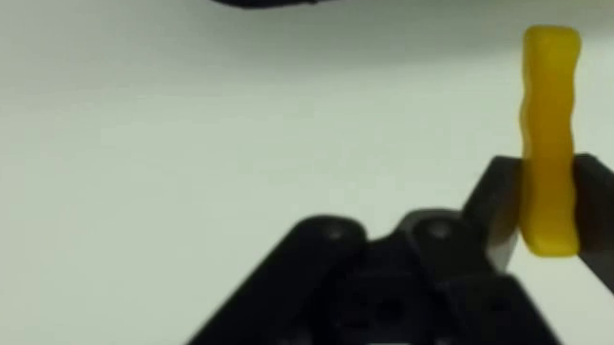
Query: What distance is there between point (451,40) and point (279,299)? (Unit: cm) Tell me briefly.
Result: About 13.8 cm.
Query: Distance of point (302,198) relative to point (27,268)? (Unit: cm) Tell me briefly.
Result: I get 11.2 cm.
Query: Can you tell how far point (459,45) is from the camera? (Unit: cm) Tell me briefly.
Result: About 22.1 cm.
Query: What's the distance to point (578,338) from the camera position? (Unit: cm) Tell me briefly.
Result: Somewhere near 8.9 cm.
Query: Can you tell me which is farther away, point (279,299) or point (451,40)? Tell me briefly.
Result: Point (451,40) is further.
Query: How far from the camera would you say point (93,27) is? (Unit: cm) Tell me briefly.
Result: Roughly 24.8 cm.
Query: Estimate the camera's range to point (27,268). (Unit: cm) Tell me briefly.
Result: That's 28.7 cm.
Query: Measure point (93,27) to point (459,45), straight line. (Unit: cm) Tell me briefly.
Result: Somewhere around 12.5 cm.
